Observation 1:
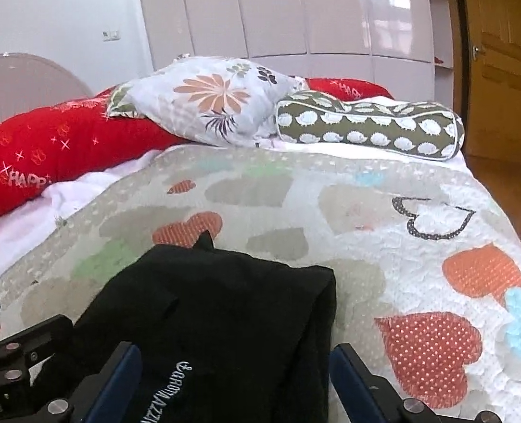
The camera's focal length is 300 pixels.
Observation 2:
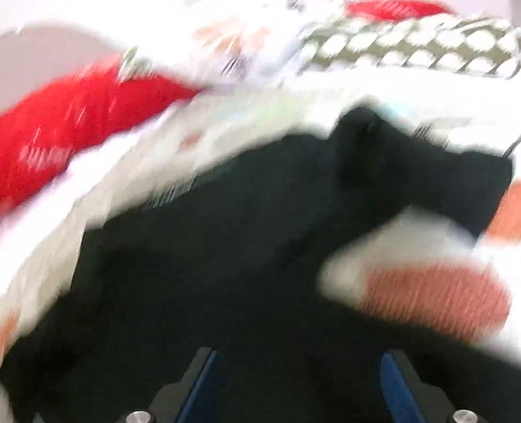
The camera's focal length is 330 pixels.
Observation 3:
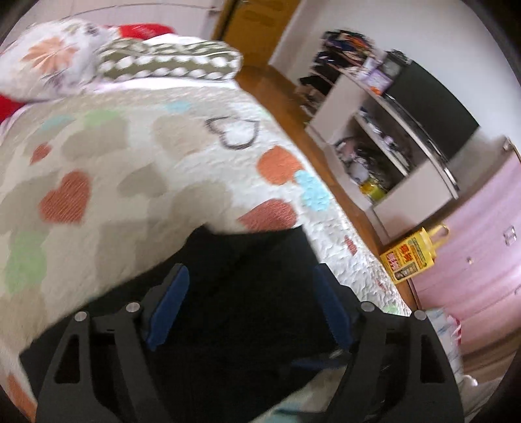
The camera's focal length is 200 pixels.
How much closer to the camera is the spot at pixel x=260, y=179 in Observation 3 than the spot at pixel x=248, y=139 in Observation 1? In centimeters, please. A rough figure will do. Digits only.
36
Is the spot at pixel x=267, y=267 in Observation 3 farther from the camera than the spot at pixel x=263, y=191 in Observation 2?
no
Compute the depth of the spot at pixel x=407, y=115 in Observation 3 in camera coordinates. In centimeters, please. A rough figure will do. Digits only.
107
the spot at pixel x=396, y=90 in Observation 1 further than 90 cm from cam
yes
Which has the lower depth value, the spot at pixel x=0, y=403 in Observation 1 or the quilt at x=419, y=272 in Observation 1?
spot at pixel x=0, y=403 in Observation 1
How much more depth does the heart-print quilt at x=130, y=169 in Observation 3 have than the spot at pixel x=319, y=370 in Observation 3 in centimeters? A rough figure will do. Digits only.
7
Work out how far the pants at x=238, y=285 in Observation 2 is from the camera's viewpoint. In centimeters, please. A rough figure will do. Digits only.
22
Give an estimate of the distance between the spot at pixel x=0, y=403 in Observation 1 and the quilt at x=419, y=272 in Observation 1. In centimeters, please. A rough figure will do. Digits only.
31
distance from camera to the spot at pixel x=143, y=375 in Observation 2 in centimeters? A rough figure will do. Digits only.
19
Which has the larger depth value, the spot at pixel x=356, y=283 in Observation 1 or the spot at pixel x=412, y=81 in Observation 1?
spot at pixel x=412, y=81 in Observation 1
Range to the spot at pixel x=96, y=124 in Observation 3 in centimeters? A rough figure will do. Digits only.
25
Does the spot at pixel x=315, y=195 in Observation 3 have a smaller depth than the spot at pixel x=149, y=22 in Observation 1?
yes
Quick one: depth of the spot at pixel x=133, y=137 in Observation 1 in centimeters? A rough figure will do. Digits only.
69
